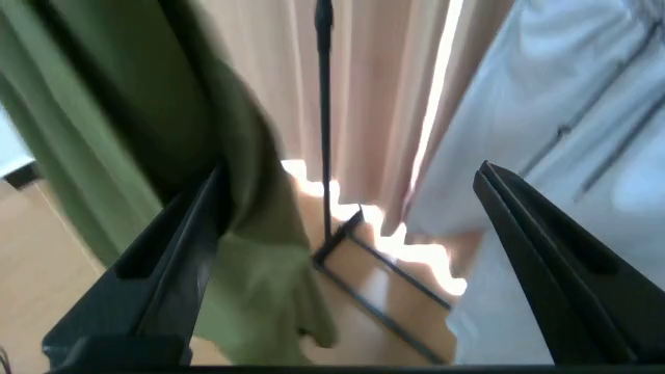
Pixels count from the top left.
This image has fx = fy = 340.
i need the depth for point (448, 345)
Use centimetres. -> Roughly 102.6 cm
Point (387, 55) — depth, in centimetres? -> Roughly 81.7 cm
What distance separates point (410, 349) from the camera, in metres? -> Roughly 1.030 m
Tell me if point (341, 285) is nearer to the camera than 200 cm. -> Yes
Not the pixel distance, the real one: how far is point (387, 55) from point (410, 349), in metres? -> Roughly 0.842 m
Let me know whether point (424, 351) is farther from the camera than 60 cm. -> Yes
